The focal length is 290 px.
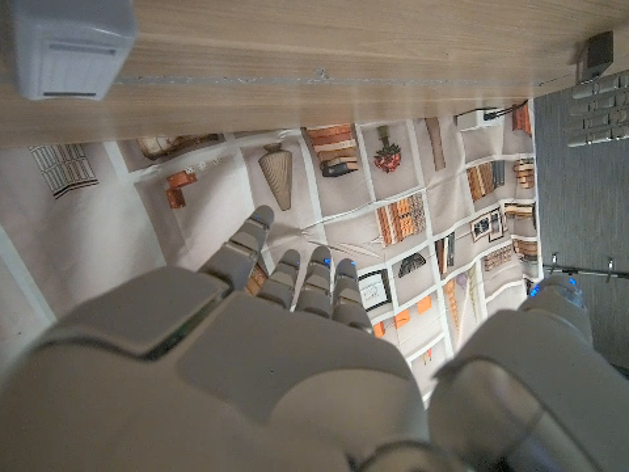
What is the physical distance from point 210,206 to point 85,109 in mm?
250

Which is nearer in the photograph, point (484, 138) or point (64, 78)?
point (64, 78)

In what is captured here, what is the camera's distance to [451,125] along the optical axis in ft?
2.952

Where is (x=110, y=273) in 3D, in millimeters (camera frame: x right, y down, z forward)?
(-351, 61, 543)

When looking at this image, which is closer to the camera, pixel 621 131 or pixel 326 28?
pixel 326 28

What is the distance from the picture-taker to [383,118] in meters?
0.733

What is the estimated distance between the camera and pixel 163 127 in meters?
0.490

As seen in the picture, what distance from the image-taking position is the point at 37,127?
0.399 metres

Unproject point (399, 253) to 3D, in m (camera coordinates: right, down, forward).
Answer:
(0.247, 0.048, 0.821)

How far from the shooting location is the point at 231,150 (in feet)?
1.965

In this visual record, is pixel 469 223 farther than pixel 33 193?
Yes

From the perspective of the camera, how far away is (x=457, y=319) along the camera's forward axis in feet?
3.115

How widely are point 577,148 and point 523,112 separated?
1.046 m

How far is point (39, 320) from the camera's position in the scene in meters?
0.503

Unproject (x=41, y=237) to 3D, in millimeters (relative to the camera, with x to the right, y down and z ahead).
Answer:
(-422, 4, 499)

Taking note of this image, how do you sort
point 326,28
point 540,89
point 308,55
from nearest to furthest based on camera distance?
point 326,28
point 308,55
point 540,89

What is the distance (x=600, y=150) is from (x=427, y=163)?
4.846ft

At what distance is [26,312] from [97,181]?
8.44 inches

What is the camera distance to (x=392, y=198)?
802mm

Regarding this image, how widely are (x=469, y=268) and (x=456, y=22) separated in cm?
83.4

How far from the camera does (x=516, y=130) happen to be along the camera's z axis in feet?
3.237

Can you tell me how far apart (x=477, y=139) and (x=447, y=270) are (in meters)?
0.434

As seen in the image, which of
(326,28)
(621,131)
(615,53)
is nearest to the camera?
(326,28)
